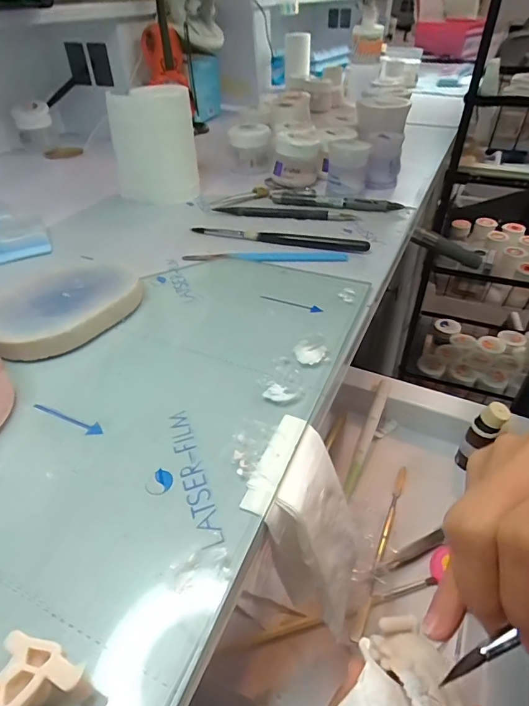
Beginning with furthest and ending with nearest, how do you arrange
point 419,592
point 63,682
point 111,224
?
point 111,224 > point 419,592 > point 63,682

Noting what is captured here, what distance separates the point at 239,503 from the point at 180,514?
0.026 meters

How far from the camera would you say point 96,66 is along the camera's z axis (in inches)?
25.56

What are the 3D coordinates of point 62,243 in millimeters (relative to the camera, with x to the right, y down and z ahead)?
(-187, -101, 402)

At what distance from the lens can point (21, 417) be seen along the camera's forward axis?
0.234 m

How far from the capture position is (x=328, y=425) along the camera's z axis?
43.5 cm

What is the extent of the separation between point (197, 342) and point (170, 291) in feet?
0.225

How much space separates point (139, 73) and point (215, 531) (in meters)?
0.705

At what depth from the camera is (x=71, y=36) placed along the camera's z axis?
2.098 ft

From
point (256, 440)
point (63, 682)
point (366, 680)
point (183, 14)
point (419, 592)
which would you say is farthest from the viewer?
point (183, 14)

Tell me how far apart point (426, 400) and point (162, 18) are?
2.068 feet

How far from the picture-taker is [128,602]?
0.164m

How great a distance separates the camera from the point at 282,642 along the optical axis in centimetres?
30.3

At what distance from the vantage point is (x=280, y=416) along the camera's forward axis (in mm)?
230

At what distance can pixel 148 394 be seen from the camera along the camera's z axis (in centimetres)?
24.8

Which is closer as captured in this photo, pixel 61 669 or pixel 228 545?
pixel 61 669

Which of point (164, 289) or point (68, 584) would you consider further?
point (164, 289)

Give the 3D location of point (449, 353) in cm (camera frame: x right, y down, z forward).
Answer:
(38.1, 0.2, 89.2)

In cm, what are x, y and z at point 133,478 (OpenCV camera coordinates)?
(-6.2, 5.9, 20.4)

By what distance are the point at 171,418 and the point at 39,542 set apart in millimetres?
80

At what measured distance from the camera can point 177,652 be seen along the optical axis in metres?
0.152

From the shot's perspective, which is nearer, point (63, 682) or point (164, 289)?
point (63, 682)

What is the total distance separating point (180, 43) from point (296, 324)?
1.963 feet
